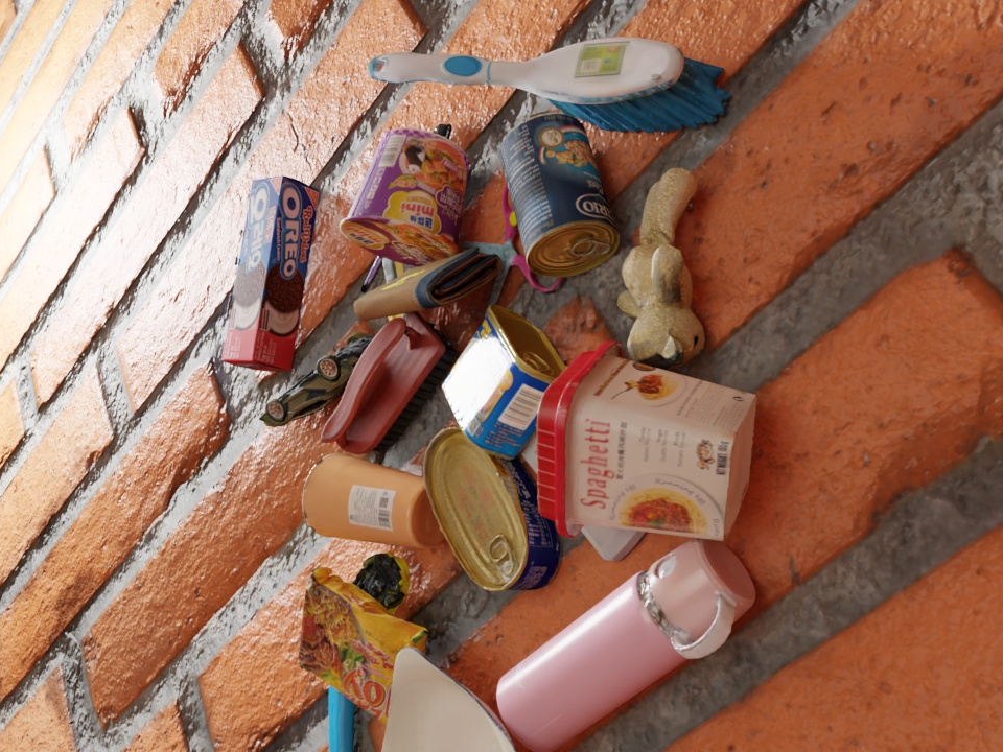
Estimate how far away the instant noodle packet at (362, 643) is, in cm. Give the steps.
Edges: (309, 581), (423, 651)
Actual size parallel to the image plane ≈ 11.4 cm
Apparent size = sqrt((423 - 309)^2 + (651 - 581)^2) = 134 px
Focal length ≈ 960 px
Distance from the camera = focal length * actual size / apparent size = 960 * 11.4 / 134 = 81.7 cm
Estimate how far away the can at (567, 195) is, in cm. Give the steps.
Edges: (531, 116), (579, 274)
Actual size parallel to the image plane ≈ 13.3 cm
Apparent size = sqrt((579 - 531)^2 + (274 - 116)^2) = 165 px
Distance from the camera = focal length * actual size / apparent size = 960 * 13.3 / 165 = 77.4 cm
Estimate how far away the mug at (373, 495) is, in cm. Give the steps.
Edges: (301, 504), (437, 522)
Actual size parallel to the image plane ≈ 12.1 cm
Apparent size = sqrt((437 - 301)^2 + (522 - 504)^2) = 137 px
Distance from the camera = focal length * actual size / apparent size = 960 * 12.1 / 137 = 84.8 cm
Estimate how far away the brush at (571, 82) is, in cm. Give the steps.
Edges: (368, 71), (722, 71)
Actual size parallel to the image plane ≈ 29.2 cm
Apparent size = 722 - 368 = 354 px
Distance from the camera = focal length * actual size / apparent size = 960 * 29.2 / 354 = 79.2 cm
